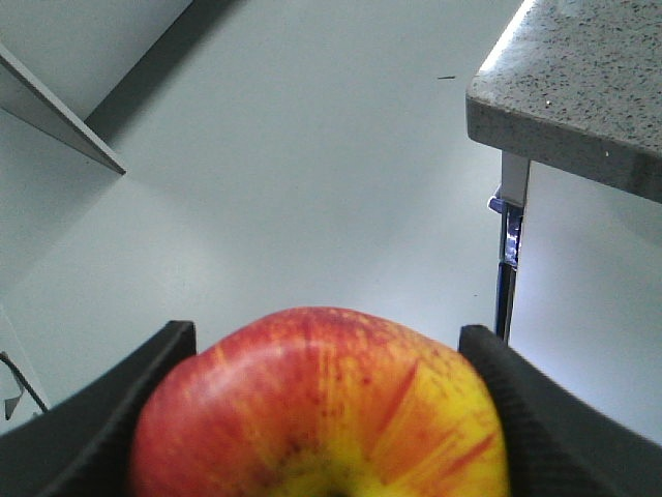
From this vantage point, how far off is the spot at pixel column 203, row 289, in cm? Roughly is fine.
126
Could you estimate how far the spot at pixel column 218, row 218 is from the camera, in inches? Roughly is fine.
53
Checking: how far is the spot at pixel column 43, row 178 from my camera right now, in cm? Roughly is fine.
160
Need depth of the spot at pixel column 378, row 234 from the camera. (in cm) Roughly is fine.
121
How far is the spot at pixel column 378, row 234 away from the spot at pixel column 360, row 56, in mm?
601
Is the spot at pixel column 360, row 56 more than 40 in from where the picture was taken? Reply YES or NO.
YES
